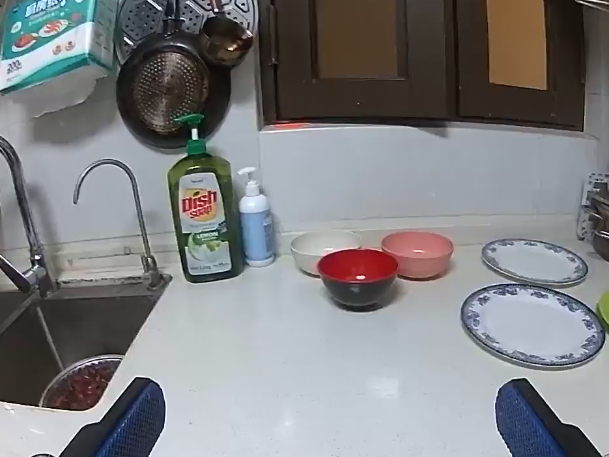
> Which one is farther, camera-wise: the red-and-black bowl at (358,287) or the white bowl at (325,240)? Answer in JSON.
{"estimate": "white bowl"}
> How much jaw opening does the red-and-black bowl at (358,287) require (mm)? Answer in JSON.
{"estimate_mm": 102}
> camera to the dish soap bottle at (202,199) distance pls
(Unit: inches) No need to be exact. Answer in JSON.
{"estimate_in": 25}
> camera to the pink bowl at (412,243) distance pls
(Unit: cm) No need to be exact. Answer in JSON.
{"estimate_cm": 73}
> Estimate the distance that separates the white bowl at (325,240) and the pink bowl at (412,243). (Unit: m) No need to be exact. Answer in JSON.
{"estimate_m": 0.16}
